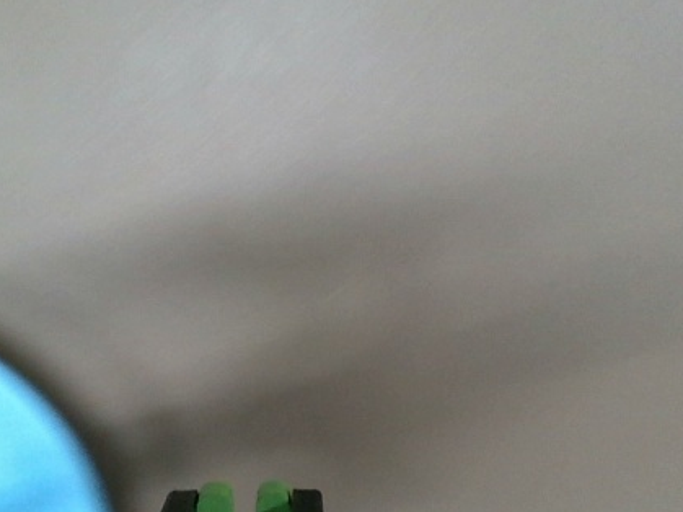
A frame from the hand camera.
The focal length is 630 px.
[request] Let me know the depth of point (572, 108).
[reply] 23.6 centimeters
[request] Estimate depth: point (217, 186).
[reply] 22.5 centimeters
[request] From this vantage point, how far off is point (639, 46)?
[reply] 23.6 centimeters
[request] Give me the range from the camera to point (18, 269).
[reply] 22.0 centimeters
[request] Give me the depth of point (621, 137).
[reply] 24.0 centimeters
